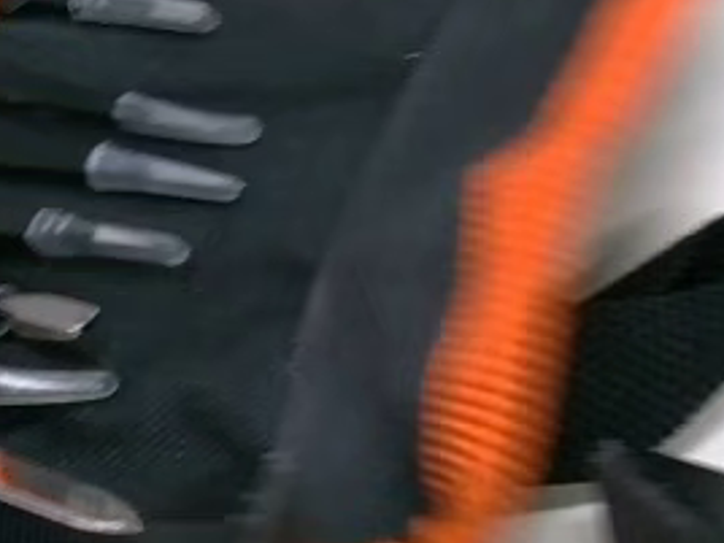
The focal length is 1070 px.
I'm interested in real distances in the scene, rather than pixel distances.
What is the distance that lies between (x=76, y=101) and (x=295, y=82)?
0.117 feet

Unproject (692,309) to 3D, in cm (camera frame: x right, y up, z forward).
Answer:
(3.4, -0.4, 11.1)

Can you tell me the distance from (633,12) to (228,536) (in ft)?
0.28

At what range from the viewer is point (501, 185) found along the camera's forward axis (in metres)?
0.12

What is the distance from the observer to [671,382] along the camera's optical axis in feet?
0.36

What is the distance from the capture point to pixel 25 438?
129mm

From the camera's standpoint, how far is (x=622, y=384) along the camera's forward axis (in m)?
0.11

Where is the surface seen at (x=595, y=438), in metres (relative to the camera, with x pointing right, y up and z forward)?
(0.024, -0.017, 0.109)

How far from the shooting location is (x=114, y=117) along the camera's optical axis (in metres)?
0.16

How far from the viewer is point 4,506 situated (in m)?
0.12

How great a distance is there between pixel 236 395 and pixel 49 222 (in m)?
0.05

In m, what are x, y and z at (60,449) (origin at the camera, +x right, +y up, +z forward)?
(-0.037, -0.022, 0.128)

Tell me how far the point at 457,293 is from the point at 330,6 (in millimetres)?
71

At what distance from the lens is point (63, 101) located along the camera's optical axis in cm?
16.8

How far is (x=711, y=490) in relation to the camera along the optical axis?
8.3 cm

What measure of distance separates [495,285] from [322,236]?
37 mm

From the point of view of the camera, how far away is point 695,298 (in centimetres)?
11.2
